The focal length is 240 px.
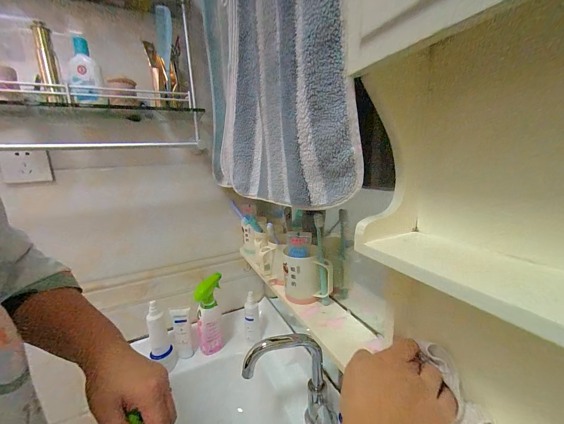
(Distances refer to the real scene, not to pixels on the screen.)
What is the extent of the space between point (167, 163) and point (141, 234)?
23.1cm

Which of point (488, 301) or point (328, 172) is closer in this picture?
point (488, 301)

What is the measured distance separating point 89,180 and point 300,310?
2.131ft

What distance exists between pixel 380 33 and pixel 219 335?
2.552 ft

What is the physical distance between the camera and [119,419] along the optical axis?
0.271m

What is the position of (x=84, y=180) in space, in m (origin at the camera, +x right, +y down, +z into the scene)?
(-0.529, -0.083, 0.654)

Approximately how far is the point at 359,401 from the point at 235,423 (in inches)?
21.72

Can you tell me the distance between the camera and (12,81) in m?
0.471

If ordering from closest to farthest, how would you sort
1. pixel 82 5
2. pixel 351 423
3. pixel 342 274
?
pixel 351 423, pixel 342 274, pixel 82 5

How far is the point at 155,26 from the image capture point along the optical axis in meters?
0.587

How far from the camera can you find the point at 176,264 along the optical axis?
76.0 cm

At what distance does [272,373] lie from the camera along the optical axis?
2.209 ft

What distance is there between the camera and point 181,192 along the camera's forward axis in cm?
77.7

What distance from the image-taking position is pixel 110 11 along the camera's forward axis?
0.567 meters

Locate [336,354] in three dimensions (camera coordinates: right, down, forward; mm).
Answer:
(82, 216, 370)

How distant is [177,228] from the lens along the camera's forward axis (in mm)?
787

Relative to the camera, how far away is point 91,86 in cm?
51.8

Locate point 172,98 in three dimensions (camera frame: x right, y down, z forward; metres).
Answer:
(-0.263, -0.272, 0.585)

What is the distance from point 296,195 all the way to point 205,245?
558 mm

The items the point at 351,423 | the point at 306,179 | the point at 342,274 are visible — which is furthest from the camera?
the point at 342,274

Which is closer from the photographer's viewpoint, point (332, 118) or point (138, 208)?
point (332, 118)

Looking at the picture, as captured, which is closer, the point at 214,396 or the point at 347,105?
the point at 347,105

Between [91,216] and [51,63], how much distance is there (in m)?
0.365
